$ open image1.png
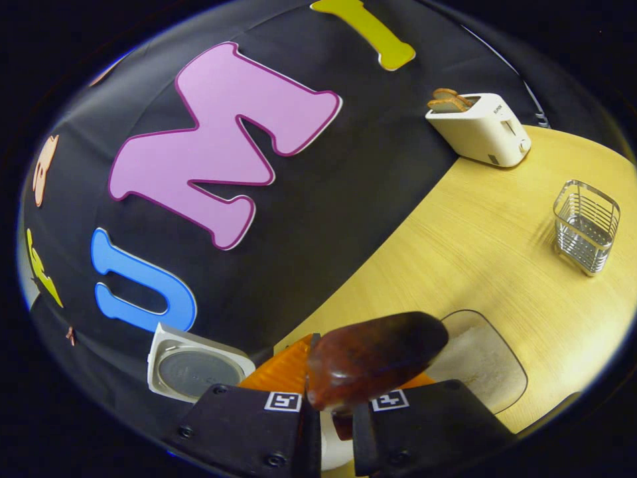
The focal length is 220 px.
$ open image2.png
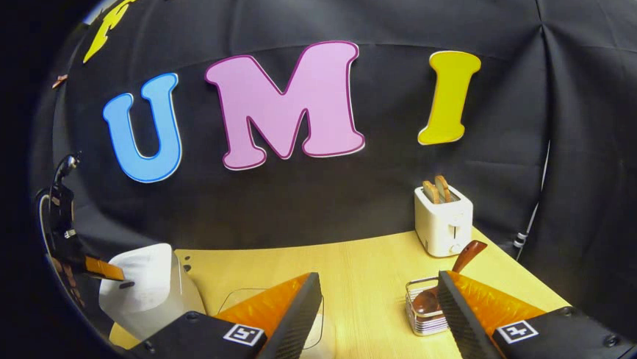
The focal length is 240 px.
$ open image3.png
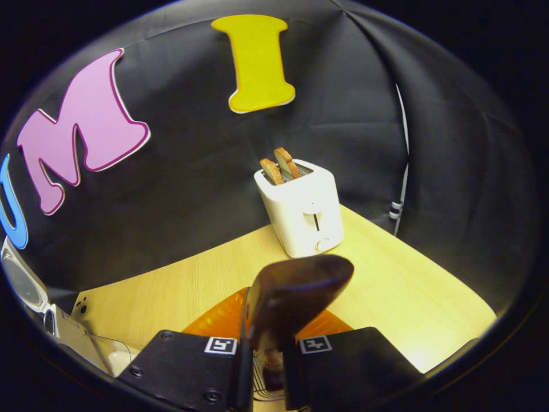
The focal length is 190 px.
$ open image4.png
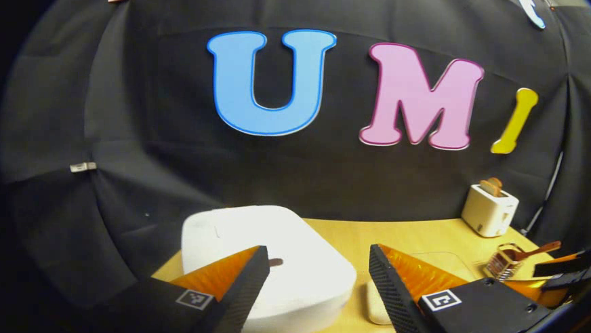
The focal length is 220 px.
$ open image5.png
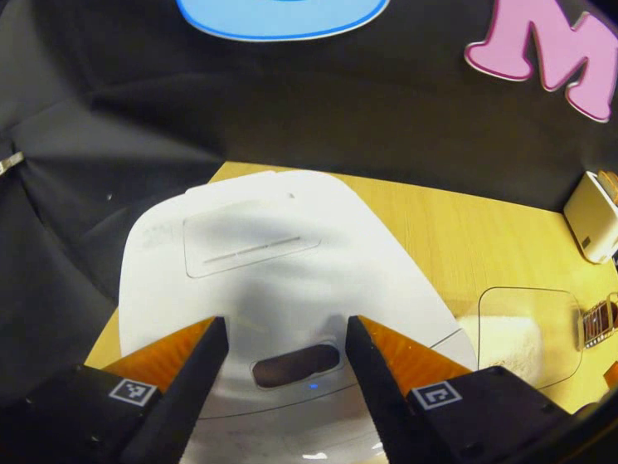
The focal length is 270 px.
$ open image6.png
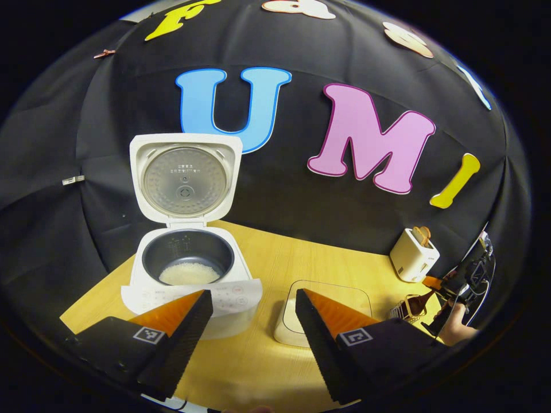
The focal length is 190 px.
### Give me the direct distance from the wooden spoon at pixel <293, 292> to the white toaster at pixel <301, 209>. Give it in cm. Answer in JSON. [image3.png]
{"value_cm": 23.2}

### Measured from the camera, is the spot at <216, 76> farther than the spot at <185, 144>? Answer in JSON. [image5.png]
{"value": false}

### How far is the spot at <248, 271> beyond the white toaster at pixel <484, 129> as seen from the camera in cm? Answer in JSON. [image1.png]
{"value_cm": 17.7}

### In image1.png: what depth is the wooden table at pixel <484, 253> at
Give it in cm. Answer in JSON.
{"value_cm": 28.8}

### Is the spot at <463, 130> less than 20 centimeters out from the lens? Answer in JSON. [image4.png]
{"value": false}

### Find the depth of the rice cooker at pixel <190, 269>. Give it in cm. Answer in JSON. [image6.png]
{"value_cm": 41.4}

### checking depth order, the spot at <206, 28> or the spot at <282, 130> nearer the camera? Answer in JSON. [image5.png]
{"value": "spot at <206, 28>"}

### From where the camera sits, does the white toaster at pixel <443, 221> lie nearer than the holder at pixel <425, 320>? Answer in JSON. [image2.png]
{"value": false}

